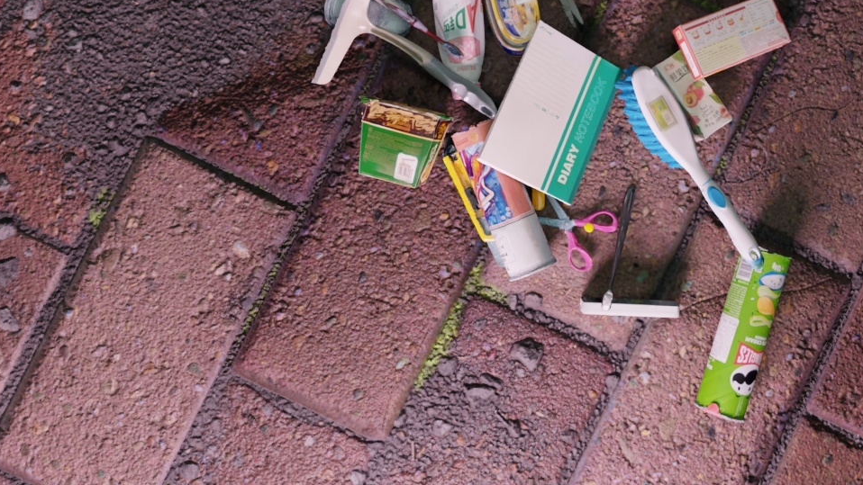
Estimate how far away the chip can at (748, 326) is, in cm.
113.1
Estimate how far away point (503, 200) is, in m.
1.091
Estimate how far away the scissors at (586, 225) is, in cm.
115.8
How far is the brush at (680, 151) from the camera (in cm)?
111.9
